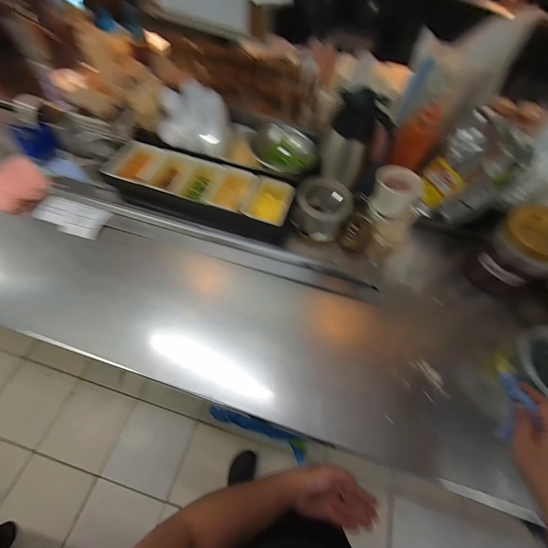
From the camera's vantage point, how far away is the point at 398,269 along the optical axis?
893mm

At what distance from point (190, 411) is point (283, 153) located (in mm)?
1114

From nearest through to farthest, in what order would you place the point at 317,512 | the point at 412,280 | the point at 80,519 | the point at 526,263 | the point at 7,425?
the point at 317,512, the point at 526,263, the point at 412,280, the point at 80,519, the point at 7,425

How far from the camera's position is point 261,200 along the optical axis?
2.164 feet

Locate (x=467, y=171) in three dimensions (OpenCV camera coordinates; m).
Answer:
(0.447, -0.237, 0.595)

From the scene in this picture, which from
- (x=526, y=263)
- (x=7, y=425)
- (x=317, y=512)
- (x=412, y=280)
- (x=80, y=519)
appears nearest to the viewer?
(x=317, y=512)

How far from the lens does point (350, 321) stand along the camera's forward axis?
103.6 cm

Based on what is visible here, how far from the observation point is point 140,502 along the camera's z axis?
1.016 m

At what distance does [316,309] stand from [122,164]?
849 mm

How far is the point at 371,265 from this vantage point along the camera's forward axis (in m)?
0.646

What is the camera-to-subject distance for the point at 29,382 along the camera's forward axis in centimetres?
116.0

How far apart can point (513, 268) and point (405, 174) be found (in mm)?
305

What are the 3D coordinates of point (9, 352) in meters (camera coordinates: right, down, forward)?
(-1.353, 0.402, 1.314)

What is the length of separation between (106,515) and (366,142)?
1553 millimetres

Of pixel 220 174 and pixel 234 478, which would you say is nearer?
pixel 220 174

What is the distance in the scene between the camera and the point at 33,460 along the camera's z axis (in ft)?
3.460

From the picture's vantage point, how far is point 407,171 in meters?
0.597

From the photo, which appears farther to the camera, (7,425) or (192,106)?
(7,425)

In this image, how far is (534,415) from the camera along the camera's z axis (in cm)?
36.2

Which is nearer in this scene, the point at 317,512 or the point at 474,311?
the point at 317,512

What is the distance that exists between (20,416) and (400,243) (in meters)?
1.638

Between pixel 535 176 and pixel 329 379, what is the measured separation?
94.6 cm

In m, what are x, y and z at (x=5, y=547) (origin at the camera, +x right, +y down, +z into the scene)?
(-0.969, 0.986, 0.925)
